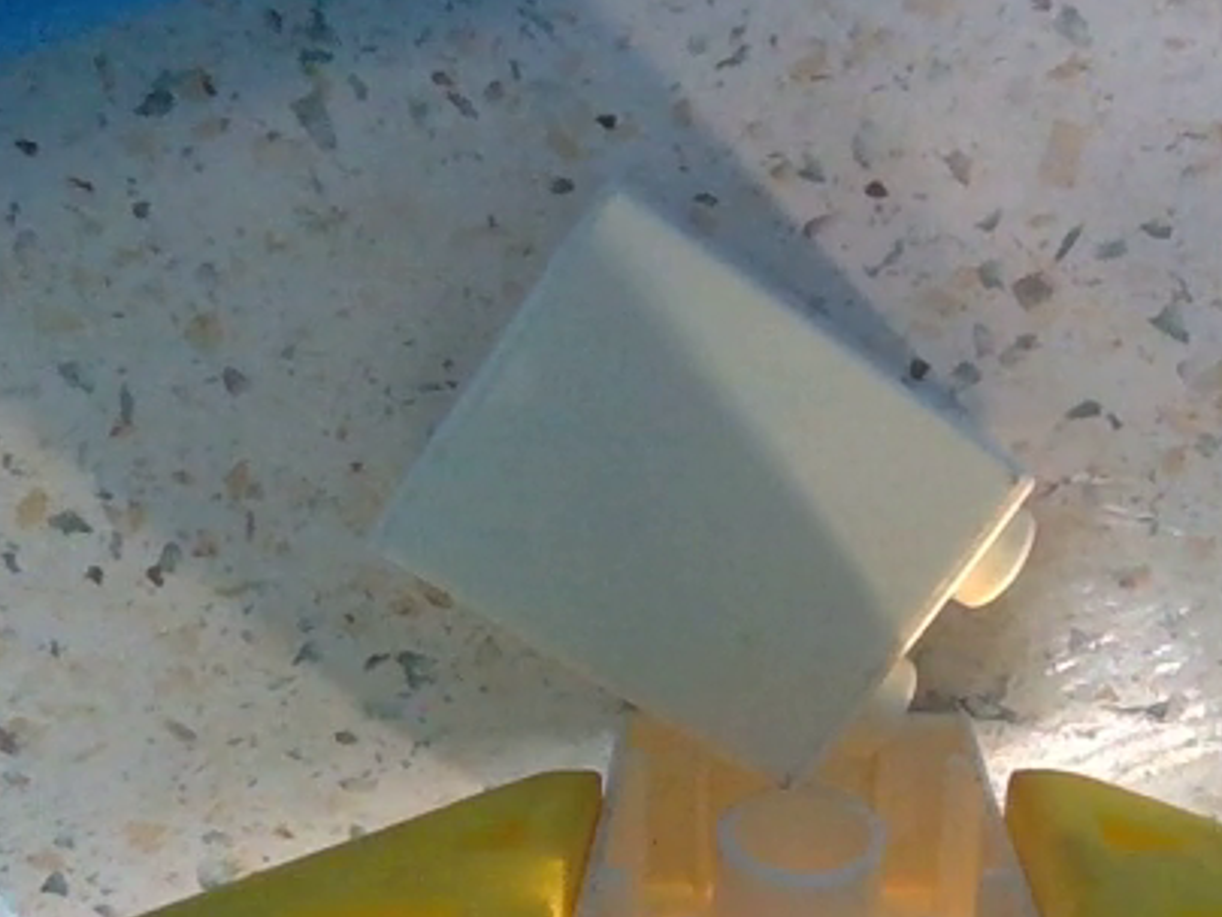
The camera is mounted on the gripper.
Before the grasp: does the tilted brick seen at (x=700, y=485) fit within a 0.02 metres grip aperture? Return a boolean.
False

Along the viewing direction, how far away is the held brick seen at (x=790, y=894)? I need it in m.
About 0.081 metres from the camera.

Please give distance of the held brick seen at (x=790, y=894) from the tilted brick seen at (x=700, y=485). I need it in m.
My estimate is 0.029 metres.

Camera-to-tilted brick seen at (x=700, y=485) range? I need it in m.
It's roughly 0.085 metres from the lens.

